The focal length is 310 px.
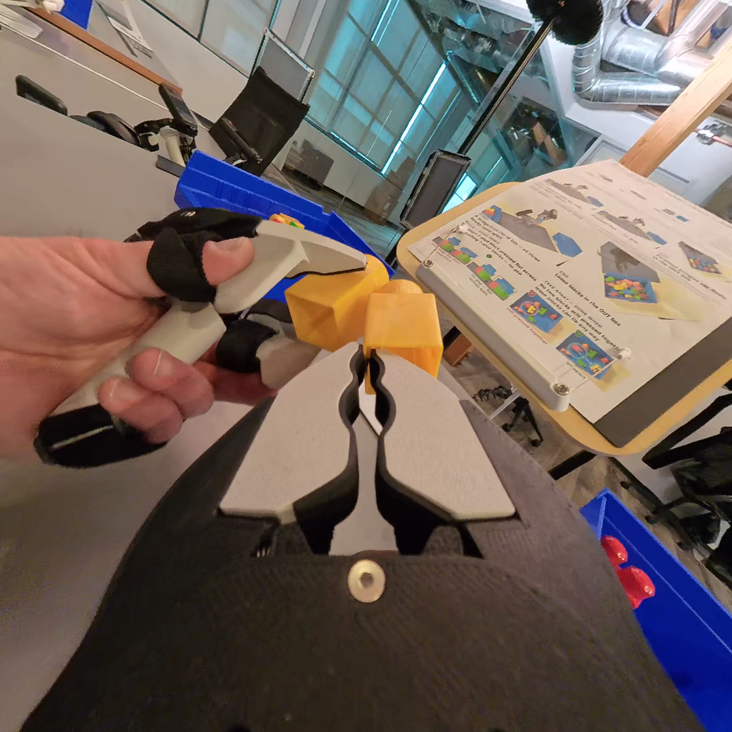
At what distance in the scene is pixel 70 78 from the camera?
0.87 metres

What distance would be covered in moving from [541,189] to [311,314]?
1.438 feet

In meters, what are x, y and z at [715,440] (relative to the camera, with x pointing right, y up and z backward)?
(3.201, -0.683, -2.813)

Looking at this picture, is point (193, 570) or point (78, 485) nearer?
point (193, 570)

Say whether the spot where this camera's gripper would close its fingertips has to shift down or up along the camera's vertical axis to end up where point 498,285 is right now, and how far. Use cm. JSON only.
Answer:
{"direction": "up", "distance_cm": 8.4}

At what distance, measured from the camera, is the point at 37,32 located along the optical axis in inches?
37.78

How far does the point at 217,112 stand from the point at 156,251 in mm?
5633

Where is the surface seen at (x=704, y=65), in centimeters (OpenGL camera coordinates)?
(213.8, 190.2, -194.1)

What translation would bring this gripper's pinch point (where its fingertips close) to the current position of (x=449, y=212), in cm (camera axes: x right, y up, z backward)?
(11.2, 20.1, -27.1)

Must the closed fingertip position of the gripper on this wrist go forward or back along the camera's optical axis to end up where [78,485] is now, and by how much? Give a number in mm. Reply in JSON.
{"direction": "forward", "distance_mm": 37}

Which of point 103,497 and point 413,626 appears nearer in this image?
point 413,626

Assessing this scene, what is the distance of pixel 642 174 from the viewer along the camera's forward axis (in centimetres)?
202.2

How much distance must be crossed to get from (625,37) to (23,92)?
394.7 centimetres

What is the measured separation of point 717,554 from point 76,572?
4.79m

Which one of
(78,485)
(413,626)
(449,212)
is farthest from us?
(449,212)

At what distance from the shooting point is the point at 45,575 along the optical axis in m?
0.15

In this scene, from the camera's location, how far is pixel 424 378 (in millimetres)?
105

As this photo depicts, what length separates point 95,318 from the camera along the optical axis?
0.423 feet

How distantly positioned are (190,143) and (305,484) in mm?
1025

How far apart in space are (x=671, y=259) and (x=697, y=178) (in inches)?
154.28

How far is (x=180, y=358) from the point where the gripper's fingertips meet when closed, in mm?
90

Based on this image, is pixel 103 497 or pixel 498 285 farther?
pixel 498 285

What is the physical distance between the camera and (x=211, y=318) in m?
0.16

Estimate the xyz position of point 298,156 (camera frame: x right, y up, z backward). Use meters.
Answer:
(-1.084, 3.374, -4.945)

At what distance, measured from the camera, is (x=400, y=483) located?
0.231 feet

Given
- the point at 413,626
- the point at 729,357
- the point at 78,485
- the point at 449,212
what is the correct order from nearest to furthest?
the point at 413,626, the point at 78,485, the point at 729,357, the point at 449,212

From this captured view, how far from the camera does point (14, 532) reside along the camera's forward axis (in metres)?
0.15
